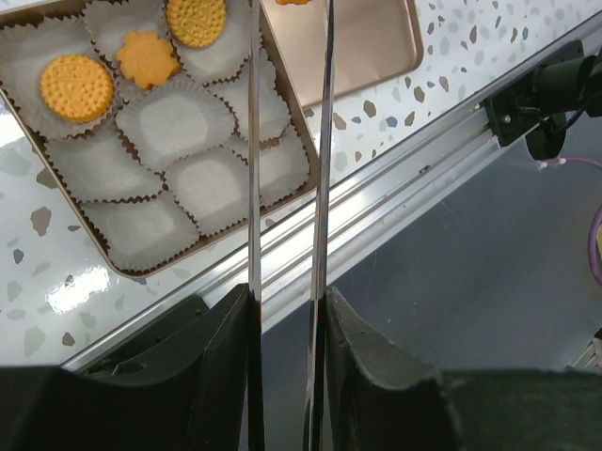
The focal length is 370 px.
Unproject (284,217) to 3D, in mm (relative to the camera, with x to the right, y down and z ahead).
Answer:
(-23, -11, 369)

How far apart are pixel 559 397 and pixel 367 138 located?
0.385 metres

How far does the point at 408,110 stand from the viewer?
41.5 centimetres

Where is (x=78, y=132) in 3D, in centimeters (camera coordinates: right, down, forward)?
(-16.6, -7.0, 26.4)

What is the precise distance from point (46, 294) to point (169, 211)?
115 millimetres

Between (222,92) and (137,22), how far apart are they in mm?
80

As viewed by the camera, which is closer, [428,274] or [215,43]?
[215,43]

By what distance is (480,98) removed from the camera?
0.460 m

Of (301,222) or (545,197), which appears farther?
(545,197)

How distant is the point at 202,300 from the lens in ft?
1.123

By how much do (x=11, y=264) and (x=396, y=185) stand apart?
367mm

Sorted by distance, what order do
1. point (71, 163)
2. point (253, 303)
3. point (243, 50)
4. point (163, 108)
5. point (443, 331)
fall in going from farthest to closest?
point (443, 331), point (243, 50), point (163, 108), point (71, 163), point (253, 303)

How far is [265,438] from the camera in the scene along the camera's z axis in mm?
393

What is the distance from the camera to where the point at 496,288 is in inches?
20.53

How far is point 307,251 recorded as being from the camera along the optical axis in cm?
38.4

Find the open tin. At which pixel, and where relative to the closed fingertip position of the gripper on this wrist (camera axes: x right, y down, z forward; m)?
(143, 233), offset (-0.132, -0.020, 0.164)

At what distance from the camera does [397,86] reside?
15.90 inches

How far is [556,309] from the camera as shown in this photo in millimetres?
601
